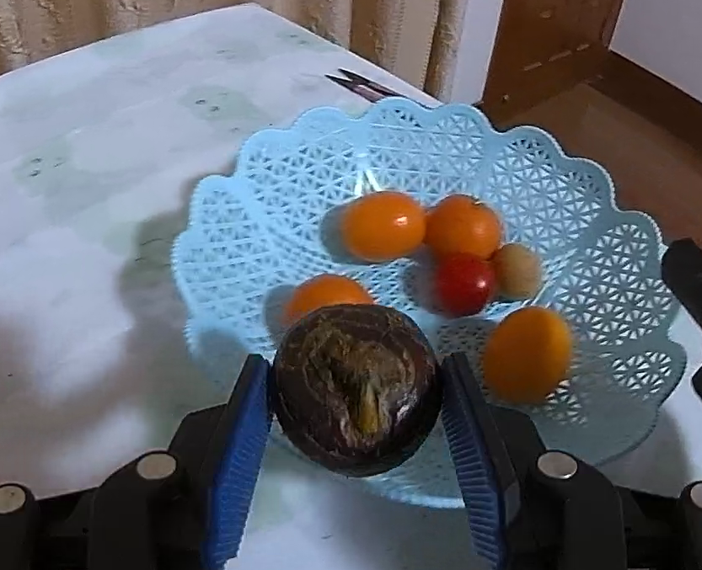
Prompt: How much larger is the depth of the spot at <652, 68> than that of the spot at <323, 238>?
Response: About 161.1 cm.

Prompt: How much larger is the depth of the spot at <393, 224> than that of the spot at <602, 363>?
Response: About 3.7 cm.

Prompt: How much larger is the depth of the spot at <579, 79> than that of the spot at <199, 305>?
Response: About 177.2 cm.

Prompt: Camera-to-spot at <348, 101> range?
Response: It's about 36.6 cm away.

